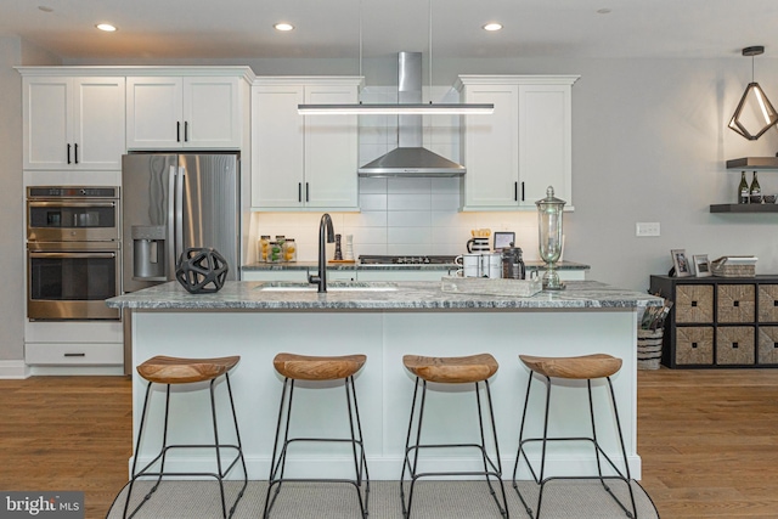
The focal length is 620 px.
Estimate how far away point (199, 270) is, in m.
2.859
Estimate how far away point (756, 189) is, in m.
5.348
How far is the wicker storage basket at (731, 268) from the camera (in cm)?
521.5
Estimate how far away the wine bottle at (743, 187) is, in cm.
538.3
